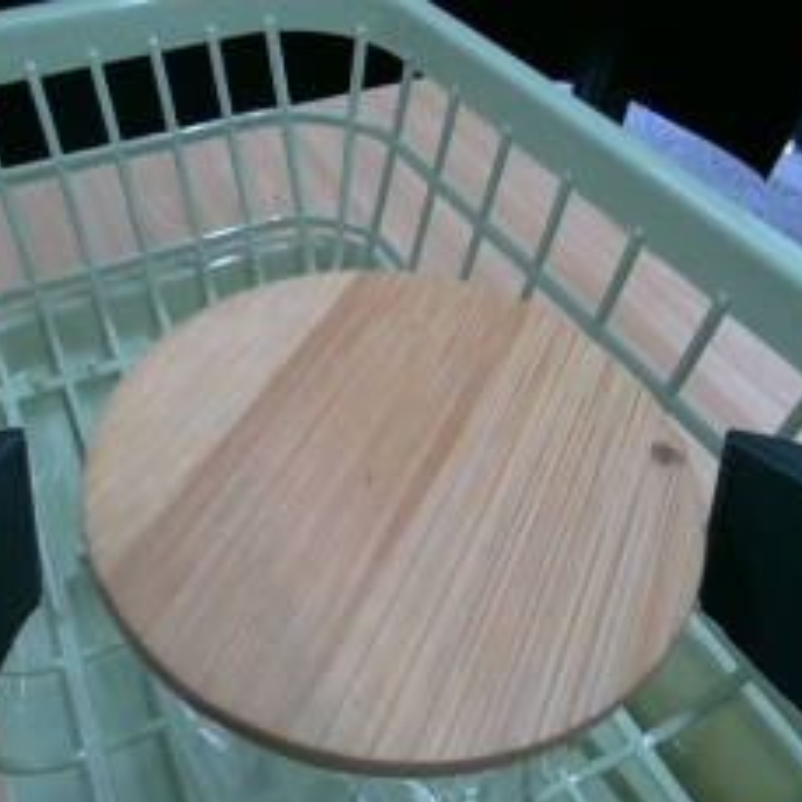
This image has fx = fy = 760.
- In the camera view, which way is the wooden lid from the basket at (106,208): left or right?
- right
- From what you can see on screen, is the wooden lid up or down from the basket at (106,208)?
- down
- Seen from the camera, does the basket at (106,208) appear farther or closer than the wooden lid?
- farther
